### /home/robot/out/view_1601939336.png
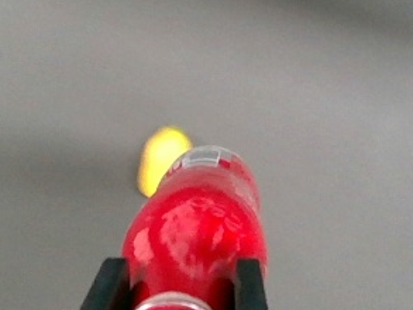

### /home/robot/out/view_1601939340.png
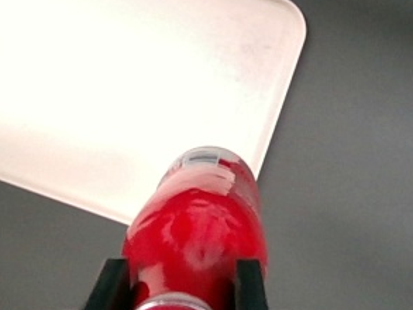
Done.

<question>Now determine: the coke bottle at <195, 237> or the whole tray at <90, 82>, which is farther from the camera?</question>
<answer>The whole tray.</answer>
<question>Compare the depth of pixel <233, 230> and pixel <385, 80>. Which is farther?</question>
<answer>Pixel <385, 80>.</answer>
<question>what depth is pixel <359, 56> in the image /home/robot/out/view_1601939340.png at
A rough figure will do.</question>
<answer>54 centimetres.</answer>
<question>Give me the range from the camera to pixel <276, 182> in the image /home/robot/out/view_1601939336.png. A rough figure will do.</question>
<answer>65 centimetres.</answer>
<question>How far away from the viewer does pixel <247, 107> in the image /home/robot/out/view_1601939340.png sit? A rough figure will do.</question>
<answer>55 centimetres.</answer>
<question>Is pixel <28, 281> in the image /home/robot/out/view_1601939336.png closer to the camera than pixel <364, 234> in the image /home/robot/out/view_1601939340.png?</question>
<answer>Nope.</answer>
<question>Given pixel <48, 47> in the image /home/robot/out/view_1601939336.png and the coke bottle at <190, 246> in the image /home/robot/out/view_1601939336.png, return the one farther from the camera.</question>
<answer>Pixel <48, 47> in the image /home/robot/out/view_1601939336.png.</answer>
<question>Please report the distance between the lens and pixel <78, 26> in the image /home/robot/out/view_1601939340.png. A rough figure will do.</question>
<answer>54 centimetres.</answer>
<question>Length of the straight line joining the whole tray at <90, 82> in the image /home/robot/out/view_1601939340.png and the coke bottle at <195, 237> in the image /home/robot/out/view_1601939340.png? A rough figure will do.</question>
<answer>42 centimetres.</answer>
